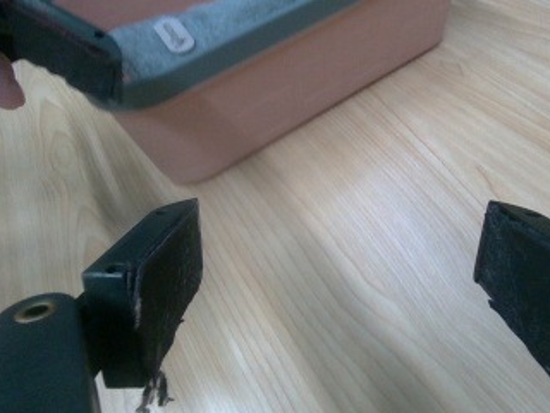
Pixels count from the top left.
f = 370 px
Of pixel (260, 345) and pixel (495, 209), the one in front from the camera's view is pixel (495, 209).
Going straight from pixel (260, 345) to pixel (495, 209) covers 5.4 inches.
The estimated depth of the grey fabric at (220, 26) from the camera is 7.4 inches.
